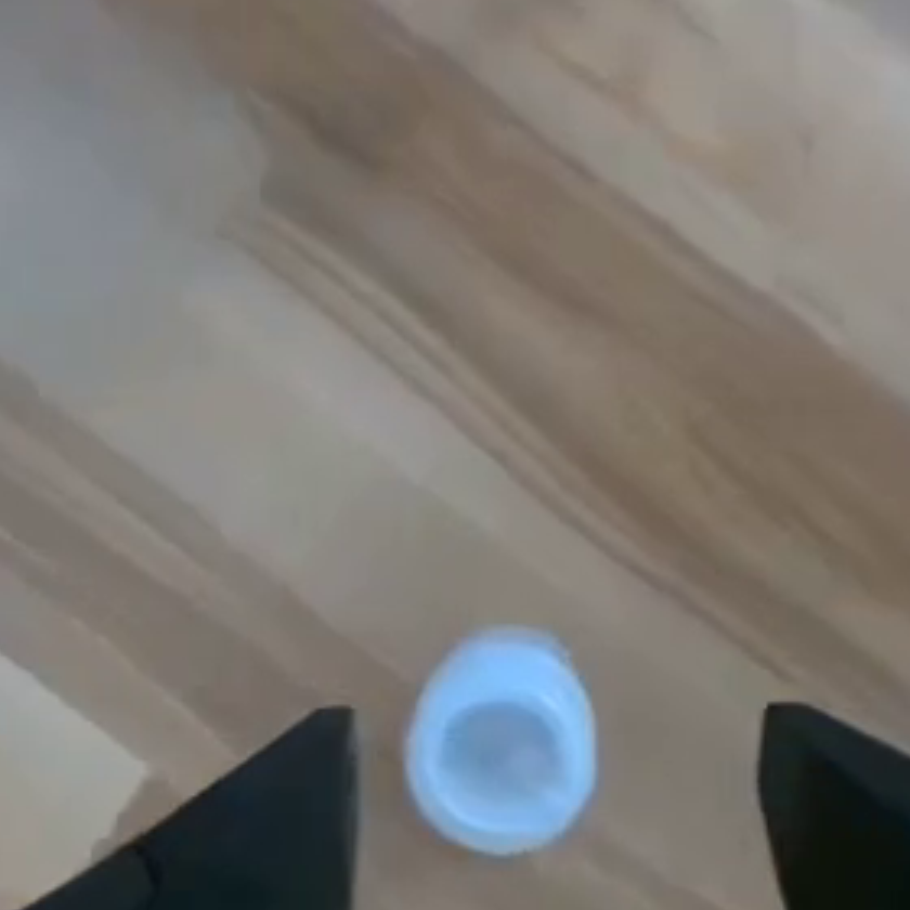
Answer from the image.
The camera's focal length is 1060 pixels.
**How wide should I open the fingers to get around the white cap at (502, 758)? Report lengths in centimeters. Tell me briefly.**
Measured across, the white cap at (502, 758) comes to 4.1 centimeters.

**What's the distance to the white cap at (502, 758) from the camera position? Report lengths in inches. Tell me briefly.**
From the lens, the white cap at (502, 758) is about 9.1 inches away.

